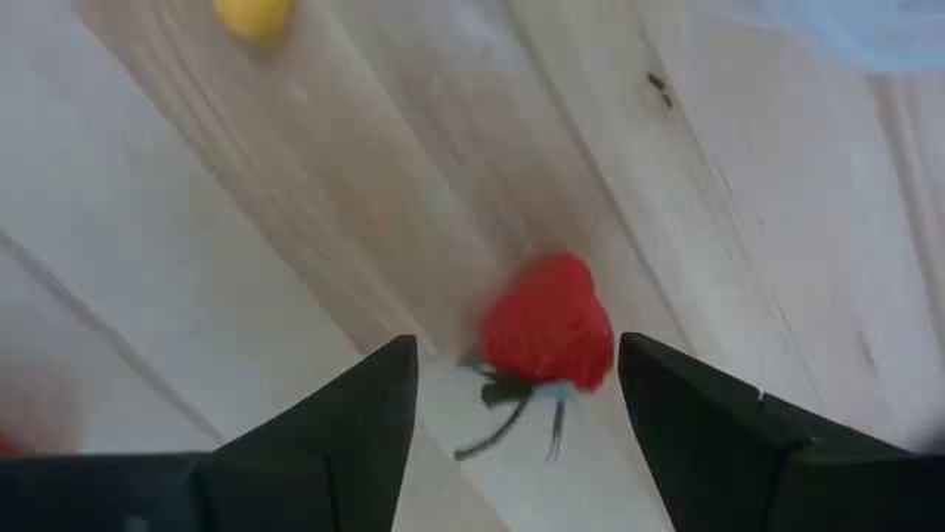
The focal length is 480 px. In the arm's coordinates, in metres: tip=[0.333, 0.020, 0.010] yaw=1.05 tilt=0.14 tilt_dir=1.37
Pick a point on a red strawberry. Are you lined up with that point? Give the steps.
Red strawberry: pixel (550, 325)
Where the gripper would land: (505, 318)
Offset right in the picture ≈ 0.011 m
Offset up in the picture ≈ -0.001 m
Picture right, in the arm's axes = (cos(yaw), sin(yaw)) = (cos(1.05), sin(1.05)) = (0.498, 0.867)
Picture up, in the arm's axes = (-sin(yaw), cos(yaw)) = (-0.867, 0.498)
Move = offset right · picture right + offset up · picture up = 0.011 · (0.498, 0.867) + (-0.001) · (-0.867, 0.498) = (0.006, 0.009) m
Target = tip + move = (0.333, 0.020) + (0.006, 0.009) = (0.339, 0.029) m
Distance to move = √(0.006² + 0.009²) = 0.011 m
Lined up (within 0.02 m)? 0.011 < 0.02, so yes
